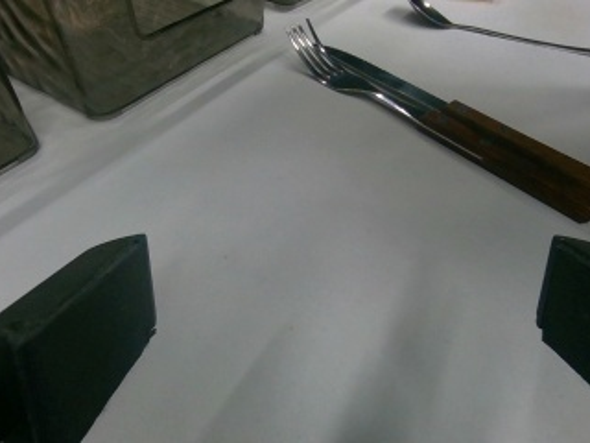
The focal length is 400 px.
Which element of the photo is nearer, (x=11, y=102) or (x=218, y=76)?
(x=11, y=102)

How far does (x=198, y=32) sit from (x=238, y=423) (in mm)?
211

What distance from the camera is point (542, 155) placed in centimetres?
20.2

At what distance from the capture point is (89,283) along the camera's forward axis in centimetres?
6.7

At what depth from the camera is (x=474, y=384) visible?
0.137 meters

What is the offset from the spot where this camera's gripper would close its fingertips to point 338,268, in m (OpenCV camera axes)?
(0.005, 0.012, 0.051)

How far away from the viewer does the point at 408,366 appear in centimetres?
14.0

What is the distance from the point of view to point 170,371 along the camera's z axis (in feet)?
0.436

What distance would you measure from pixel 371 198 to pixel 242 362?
9.8 centimetres

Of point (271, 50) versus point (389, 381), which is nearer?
point (389, 381)

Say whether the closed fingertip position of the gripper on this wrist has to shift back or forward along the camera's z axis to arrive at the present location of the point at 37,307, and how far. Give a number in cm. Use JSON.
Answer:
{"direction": "back", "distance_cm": 5.3}

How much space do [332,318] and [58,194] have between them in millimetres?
130

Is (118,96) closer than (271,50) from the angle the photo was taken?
Yes

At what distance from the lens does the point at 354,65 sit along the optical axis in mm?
263

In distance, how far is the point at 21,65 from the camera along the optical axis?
0.211 m

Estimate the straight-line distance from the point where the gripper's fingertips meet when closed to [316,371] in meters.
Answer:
0.050

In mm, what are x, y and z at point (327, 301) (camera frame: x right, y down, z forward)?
(13, 31, 154)

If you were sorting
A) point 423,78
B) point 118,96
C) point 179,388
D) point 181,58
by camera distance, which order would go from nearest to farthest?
point 179,388 < point 118,96 < point 181,58 < point 423,78

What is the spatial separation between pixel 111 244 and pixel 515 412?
0.137 metres

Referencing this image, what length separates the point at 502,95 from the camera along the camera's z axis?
265mm

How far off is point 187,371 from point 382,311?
0.074 meters

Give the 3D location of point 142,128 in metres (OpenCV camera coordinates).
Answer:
(-0.079, -0.049, 0.212)

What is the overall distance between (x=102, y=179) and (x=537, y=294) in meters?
0.198

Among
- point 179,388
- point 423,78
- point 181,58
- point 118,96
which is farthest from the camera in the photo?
point 423,78

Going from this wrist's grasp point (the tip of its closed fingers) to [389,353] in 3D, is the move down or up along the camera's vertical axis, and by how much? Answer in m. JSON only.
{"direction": "down", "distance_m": 0.040}

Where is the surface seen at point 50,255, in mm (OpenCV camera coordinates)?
(-95, 13, 158)

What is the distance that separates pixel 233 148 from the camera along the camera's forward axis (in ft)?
0.680
